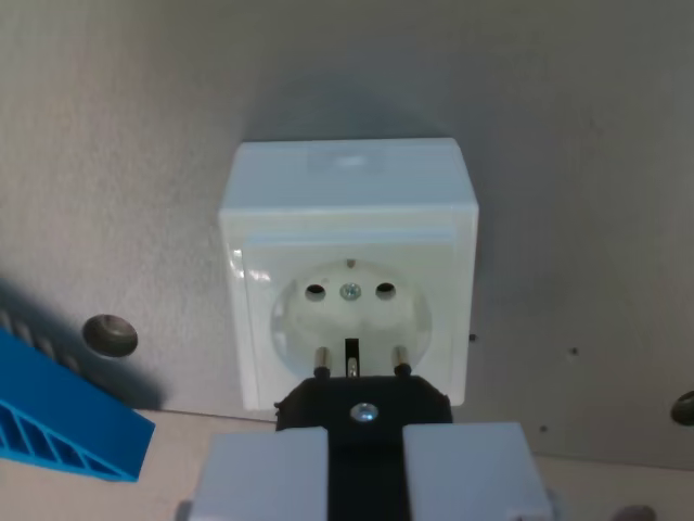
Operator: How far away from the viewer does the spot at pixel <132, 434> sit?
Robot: Approximately 227mm.
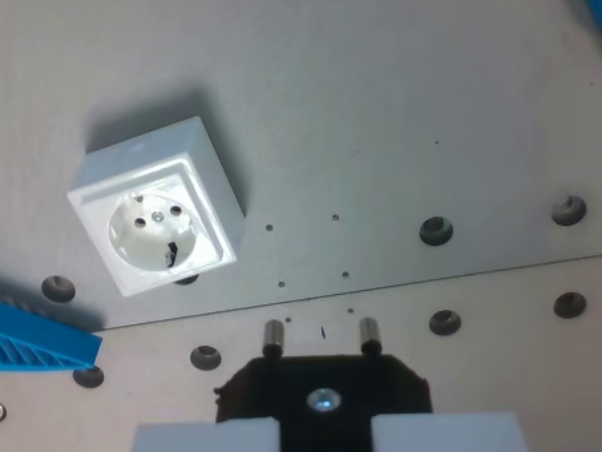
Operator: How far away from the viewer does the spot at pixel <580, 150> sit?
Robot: Approximately 411mm.
